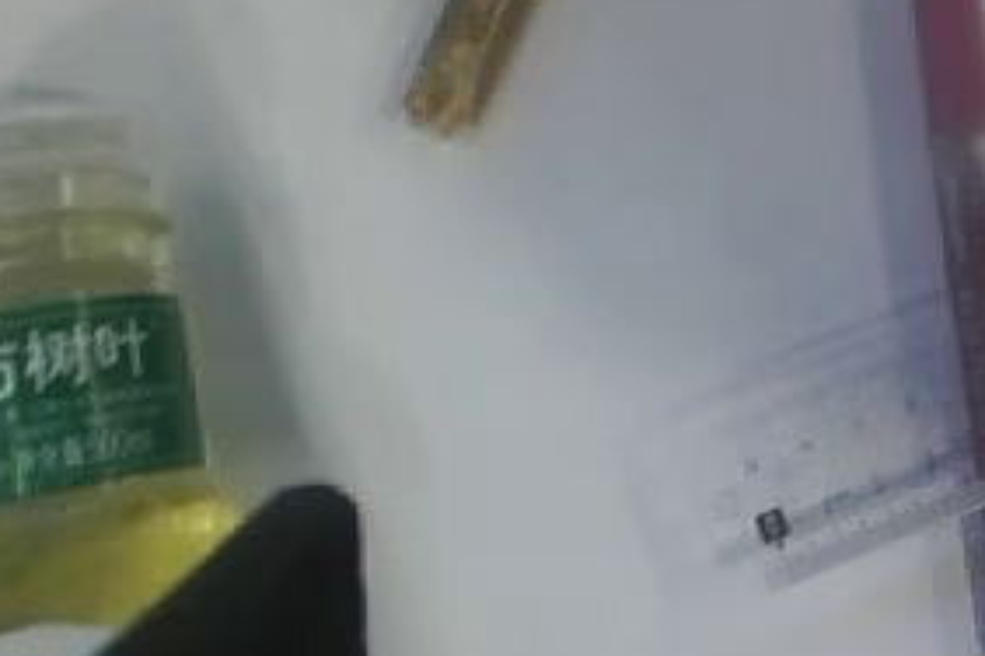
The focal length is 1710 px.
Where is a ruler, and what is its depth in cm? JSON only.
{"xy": [829, 451], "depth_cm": 31.2}
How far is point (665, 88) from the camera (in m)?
0.322
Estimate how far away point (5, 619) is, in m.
0.237
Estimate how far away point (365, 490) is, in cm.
30.2
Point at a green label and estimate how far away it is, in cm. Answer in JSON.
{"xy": [36, 399], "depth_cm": 25.0}
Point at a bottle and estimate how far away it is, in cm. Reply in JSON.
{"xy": [68, 493], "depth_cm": 24.8}
